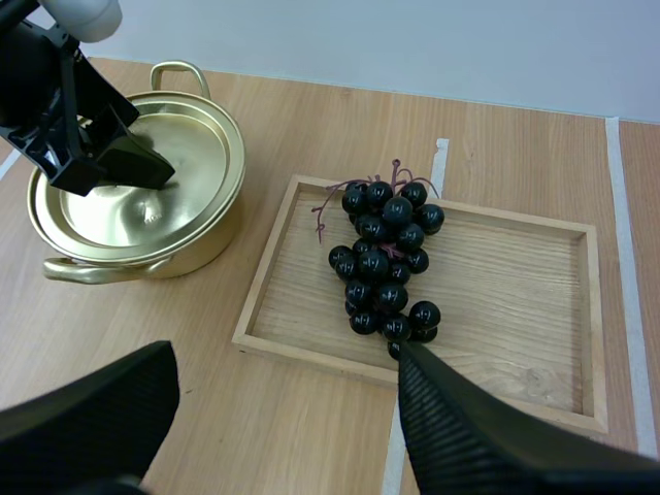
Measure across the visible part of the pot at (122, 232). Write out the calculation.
Actual size ≈ 17.7 cm
Edges: (50, 279), (232, 120)
Apparent size = sqrt((232 - 50)^2 + (279 - 120)^2) = 242 px
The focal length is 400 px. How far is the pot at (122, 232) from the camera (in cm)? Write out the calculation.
Distance = focal length * actual size / apparent size = 400 * 17.7 / 242 = 29.3 cm
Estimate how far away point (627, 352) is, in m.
0.296
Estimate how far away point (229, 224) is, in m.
0.334
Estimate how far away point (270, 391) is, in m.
0.299
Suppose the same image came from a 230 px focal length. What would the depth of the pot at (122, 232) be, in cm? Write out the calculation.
Distance = focal length * actual size / apparent size = 230 * 17.7 / 242 = 16.8 cm
